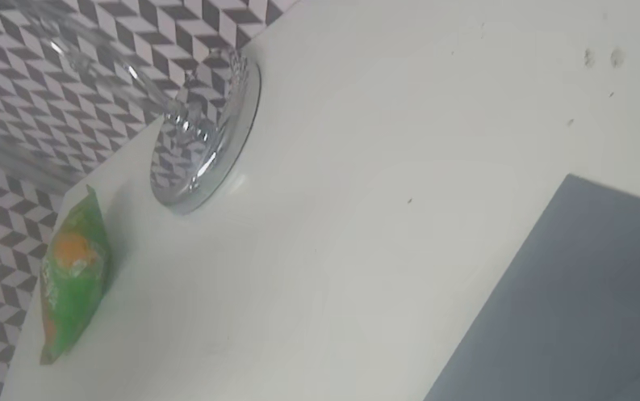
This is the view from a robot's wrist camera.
Operator: please estimate depth for point <260, 197>
Use m. Digits only.
Robot: 0.403
Operator: Where along the depth axis is point <380, 305>, counting from the camera (m)? Digits only.
Robot: 0.268
Operator: Tell me the distance from the viewpoint to the slate-grey paper envelope located at <620, 370>. Use m. Digits only.
Robot: 0.172
Operator: What depth would a depth sensor at the camera report for point <340, 353> (m)? Digits only.
Robot: 0.274
Operator: From this vantage point, how far off is point <557, 272> (m)? Digits only.
Robot: 0.206
